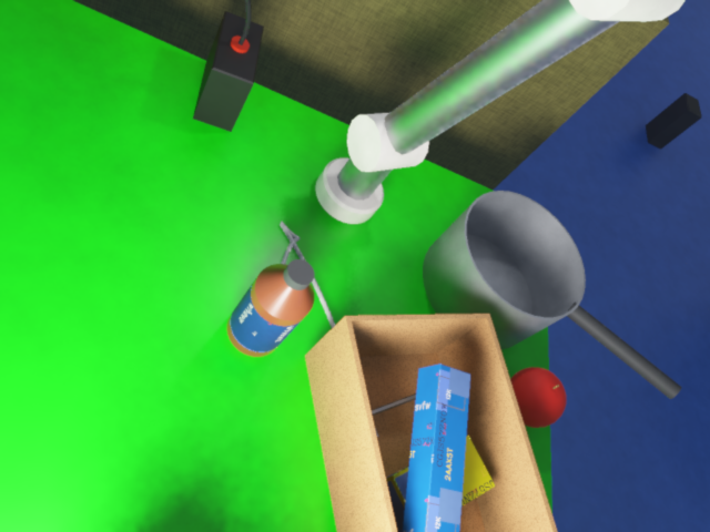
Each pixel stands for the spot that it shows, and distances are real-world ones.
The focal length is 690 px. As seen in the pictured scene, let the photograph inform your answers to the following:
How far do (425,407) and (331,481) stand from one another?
5.53 inches

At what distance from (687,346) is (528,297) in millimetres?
1569

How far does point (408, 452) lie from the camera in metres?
0.842

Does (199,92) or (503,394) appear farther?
(199,92)

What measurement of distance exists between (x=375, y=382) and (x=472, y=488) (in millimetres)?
175

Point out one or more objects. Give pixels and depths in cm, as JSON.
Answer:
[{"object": "pot", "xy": [520, 275], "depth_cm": 107.5}, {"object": "bottle", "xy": [272, 308], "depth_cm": 72.6}]

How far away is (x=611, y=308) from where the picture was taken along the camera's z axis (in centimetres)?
227.0

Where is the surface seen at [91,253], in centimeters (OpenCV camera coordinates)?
(-30.2, -1.5, 78.9)

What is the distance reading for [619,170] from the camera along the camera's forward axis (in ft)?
8.783

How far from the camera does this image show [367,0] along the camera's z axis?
1105mm

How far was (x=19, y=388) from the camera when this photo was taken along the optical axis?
689 mm

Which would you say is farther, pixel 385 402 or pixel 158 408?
pixel 385 402

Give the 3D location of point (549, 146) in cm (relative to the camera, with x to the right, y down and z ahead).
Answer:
(72.1, -44.2, 254.9)

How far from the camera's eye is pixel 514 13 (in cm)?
108.8

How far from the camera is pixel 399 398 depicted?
873 mm

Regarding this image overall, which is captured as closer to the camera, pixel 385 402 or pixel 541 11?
pixel 541 11

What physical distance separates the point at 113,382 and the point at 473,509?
452mm

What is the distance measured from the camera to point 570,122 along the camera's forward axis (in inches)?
105.77
